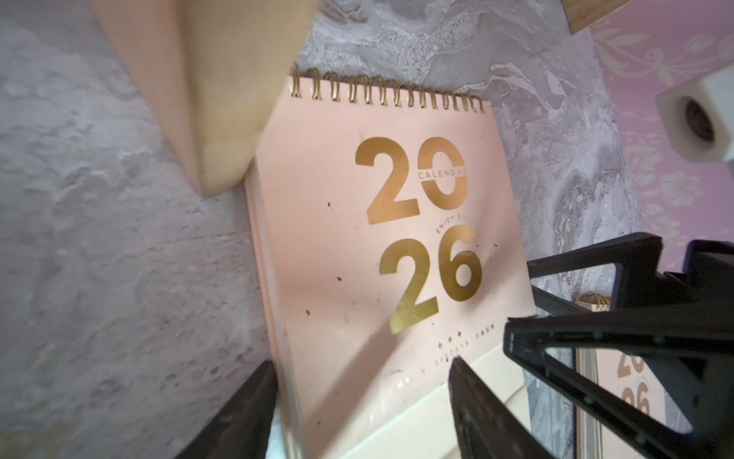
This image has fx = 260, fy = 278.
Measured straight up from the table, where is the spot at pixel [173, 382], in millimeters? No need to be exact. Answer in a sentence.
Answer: It's 0 mm up.
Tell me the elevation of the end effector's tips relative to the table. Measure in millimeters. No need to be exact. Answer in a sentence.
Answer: I'd estimate 21 mm.
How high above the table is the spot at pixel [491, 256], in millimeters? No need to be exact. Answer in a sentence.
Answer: It's 18 mm up.
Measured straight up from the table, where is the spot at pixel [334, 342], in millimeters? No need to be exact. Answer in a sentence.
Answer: Its height is 17 mm.
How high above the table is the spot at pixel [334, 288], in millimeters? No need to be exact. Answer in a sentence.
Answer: Its height is 17 mm.
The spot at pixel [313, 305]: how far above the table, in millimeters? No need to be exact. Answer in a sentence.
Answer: It's 17 mm up.
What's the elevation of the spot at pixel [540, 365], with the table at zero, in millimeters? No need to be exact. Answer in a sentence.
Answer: Its height is 46 mm.
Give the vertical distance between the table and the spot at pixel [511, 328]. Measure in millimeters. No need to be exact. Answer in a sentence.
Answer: Its height is 40 mm.
